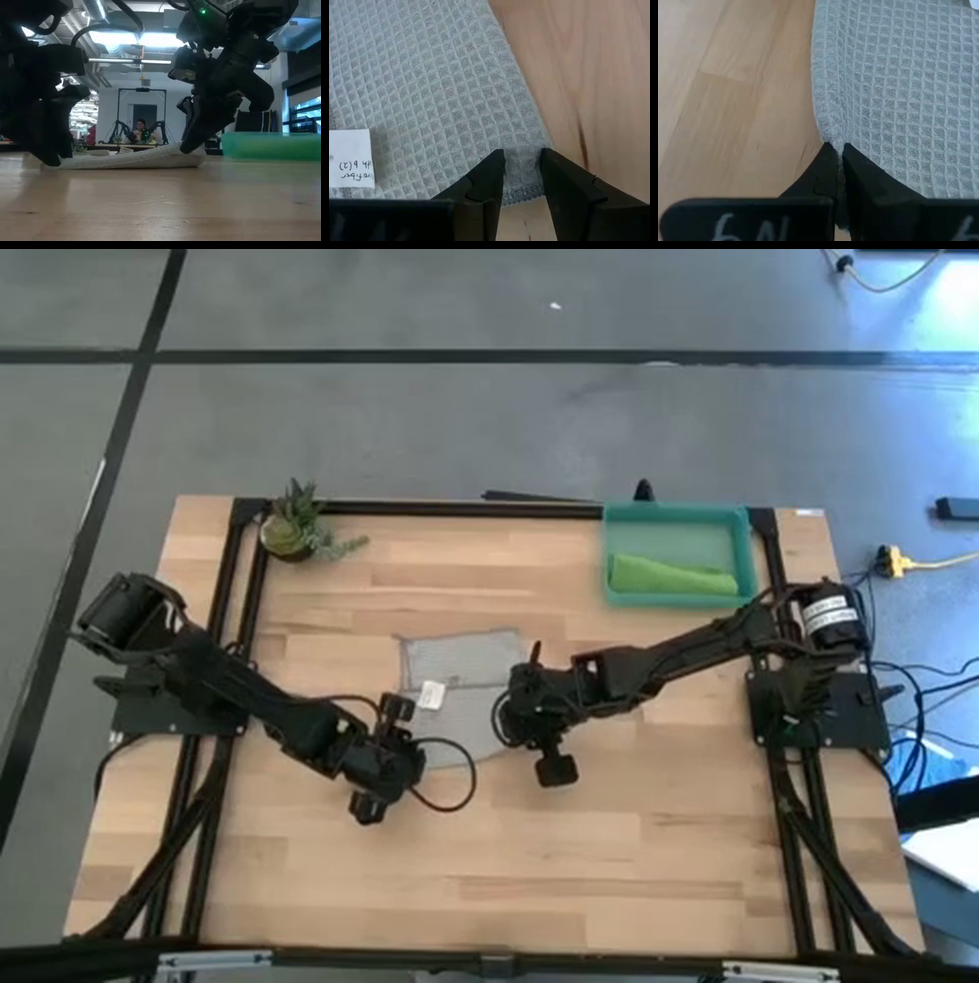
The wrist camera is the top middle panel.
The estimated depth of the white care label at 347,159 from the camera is 126 mm.
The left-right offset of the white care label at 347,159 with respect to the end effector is 102 mm to the left.
